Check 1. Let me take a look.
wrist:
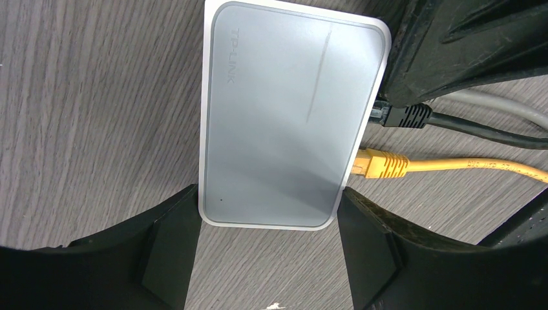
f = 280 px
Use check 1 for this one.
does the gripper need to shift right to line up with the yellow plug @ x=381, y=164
yes
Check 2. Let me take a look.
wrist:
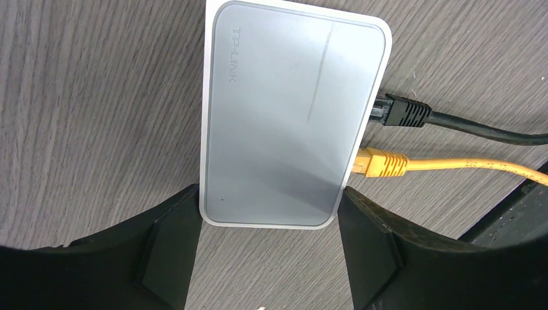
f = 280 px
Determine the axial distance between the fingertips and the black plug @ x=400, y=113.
0.016 meters
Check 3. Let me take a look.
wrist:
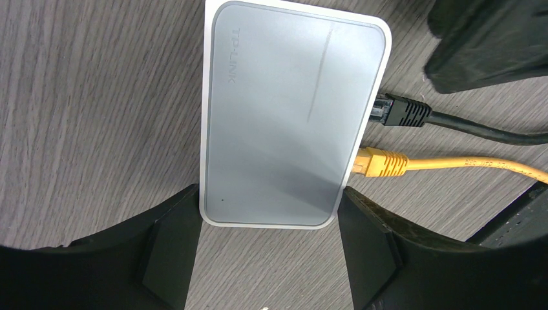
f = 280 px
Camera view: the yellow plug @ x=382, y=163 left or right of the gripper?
right
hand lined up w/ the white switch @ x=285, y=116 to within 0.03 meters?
no
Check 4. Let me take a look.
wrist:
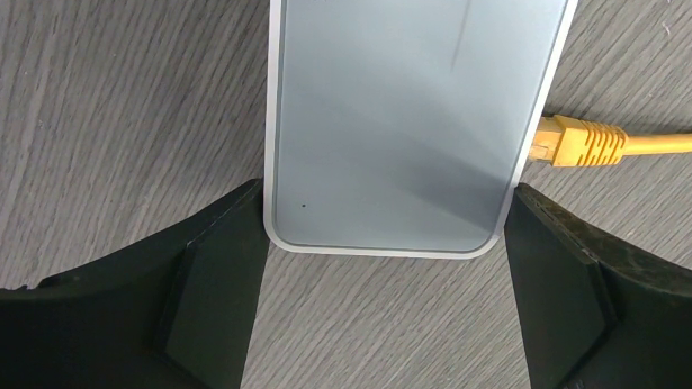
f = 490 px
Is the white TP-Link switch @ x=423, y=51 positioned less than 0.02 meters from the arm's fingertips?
no
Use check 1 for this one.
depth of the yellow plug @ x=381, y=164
0.139 meters
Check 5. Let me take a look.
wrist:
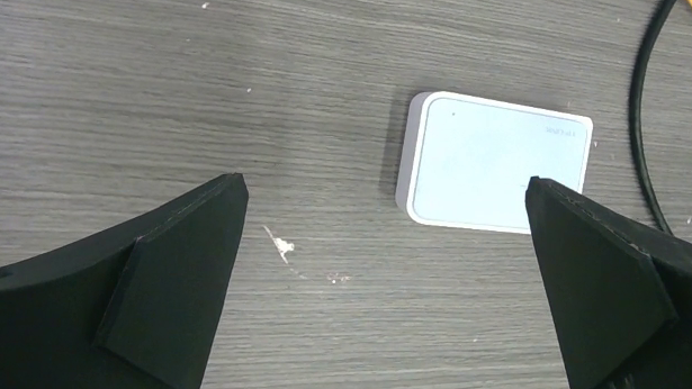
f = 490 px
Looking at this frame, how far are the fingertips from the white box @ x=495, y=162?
0.123 meters
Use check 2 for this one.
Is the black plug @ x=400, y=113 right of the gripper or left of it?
right
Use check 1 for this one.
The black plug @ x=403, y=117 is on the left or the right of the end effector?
right
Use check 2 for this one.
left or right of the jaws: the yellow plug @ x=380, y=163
right
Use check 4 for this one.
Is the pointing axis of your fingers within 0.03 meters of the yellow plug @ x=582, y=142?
no
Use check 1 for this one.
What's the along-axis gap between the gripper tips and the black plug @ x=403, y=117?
0.014 meters
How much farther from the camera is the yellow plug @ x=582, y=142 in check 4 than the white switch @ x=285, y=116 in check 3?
0.025 meters
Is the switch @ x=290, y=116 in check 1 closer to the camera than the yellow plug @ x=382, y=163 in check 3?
yes
